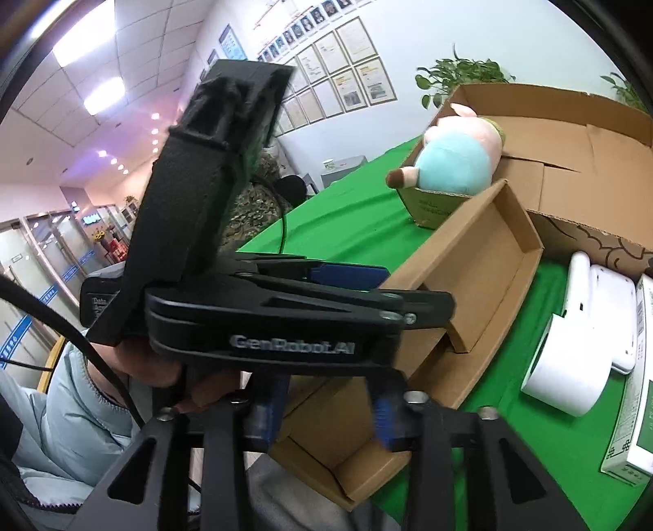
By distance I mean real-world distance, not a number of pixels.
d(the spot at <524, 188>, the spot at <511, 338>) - 8.3 inches
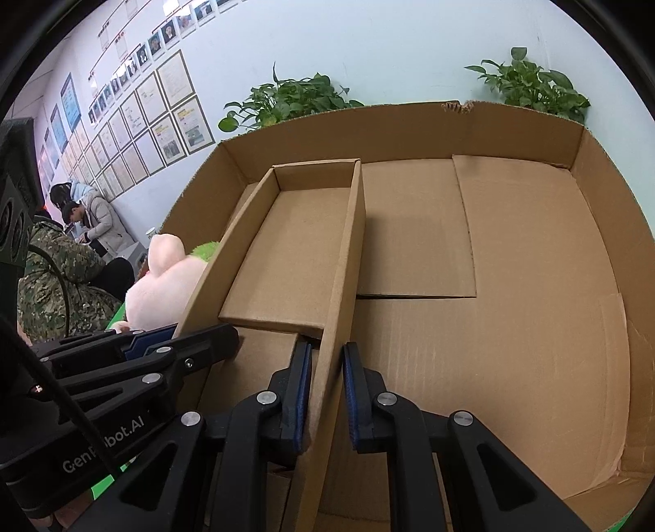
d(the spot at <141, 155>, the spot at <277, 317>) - 78.0 inches
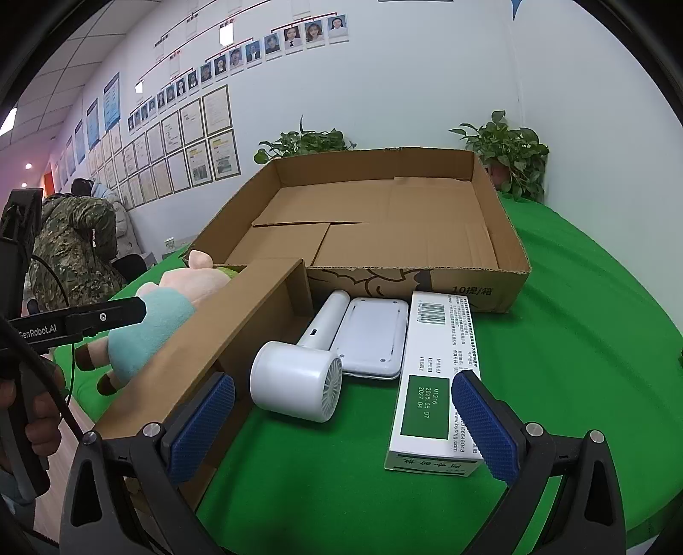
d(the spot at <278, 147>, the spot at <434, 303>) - 52.7 inches
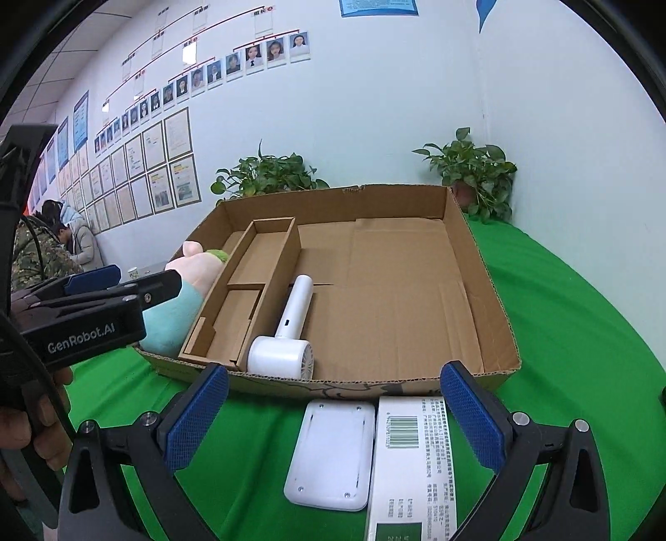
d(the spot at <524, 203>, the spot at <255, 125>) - 52.0 inches
